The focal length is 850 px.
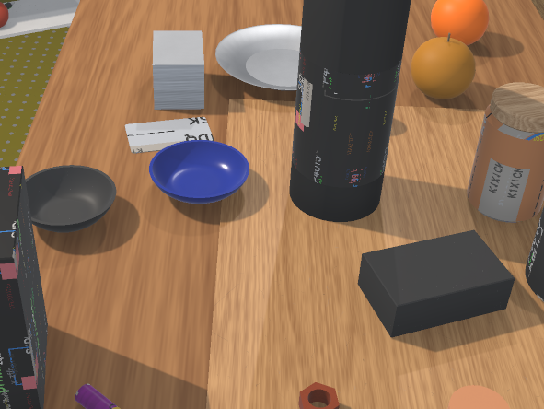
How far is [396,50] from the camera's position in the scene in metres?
0.687

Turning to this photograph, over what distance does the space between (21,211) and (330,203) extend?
305mm

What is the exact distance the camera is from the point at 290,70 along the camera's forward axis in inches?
39.06

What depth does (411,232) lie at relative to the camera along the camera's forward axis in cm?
77.2

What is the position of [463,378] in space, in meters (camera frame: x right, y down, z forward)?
(0.145, 0.131, 0.638)

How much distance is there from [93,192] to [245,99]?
232 millimetres

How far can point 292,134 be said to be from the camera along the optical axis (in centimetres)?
89.2

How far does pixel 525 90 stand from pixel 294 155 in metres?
0.217

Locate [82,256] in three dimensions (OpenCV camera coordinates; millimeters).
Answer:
(-162, 44, 729)

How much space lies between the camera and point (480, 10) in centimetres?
103.6

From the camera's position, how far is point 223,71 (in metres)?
0.995

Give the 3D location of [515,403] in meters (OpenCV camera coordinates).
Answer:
(0.179, 0.147, 0.621)

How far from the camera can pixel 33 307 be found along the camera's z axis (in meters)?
0.581

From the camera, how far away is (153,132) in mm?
884

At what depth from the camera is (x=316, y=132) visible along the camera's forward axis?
728mm
